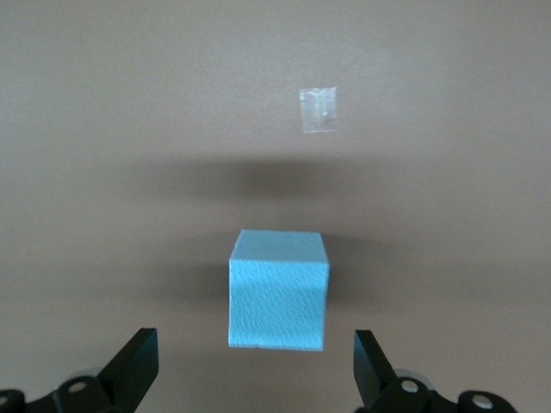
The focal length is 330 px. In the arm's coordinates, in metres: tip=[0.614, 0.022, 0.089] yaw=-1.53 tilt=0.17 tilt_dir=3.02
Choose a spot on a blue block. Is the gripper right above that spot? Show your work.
Blue block: pixel (278, 267)
Spot straight below the gripper: (263, 288)
Error right in the image ≈ 0.010 m
Error up in the image ≈ 0.014 m
Image right, in the arm's axes = (cos(yaw), sin(yaw)) = (cos(-1.53), sin(-1.53)) = (0.041, -0.999)
Image up, in the arm's axes = (-sin(yaw), cos(yaw)) = (0.999, 0.041)
Move = error right × image right + error up × image up = 0.010 × (0.041, -0.999) + 0.014 × (0.999, 0.041) = (0.014, -0.009) m
New position = tip + move = (0.614, 0.022) + (0.014, -0.009) = (0.628, 0.013) m
Length of the move = √(0.014² + (-0.009)²) = 0.017 m
Lined up (within 0.02 m)? 0.017 < 0.02, so yes
